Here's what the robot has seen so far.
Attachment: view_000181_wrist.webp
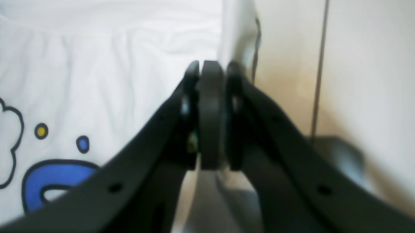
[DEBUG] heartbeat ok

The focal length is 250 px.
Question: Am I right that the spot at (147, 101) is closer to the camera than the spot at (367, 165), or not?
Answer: nope

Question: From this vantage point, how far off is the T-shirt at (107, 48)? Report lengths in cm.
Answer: 16.0

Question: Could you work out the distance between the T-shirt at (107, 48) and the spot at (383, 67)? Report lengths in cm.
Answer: 15.2

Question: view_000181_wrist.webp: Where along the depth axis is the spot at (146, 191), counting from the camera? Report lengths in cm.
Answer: 6.3

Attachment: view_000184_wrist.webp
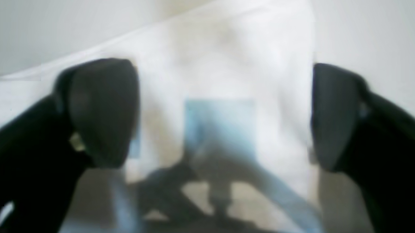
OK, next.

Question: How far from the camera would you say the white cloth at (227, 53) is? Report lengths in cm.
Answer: 11.6

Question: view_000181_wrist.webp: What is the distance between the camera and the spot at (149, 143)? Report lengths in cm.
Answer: 7.6

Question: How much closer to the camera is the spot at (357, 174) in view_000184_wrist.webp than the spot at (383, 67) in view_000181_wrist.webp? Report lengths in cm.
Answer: 3.4

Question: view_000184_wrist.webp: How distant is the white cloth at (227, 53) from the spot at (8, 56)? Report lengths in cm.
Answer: 11.3

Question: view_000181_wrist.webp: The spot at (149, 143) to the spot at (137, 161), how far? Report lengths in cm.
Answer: 0.8

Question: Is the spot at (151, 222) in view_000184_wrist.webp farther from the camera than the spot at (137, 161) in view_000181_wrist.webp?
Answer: yep

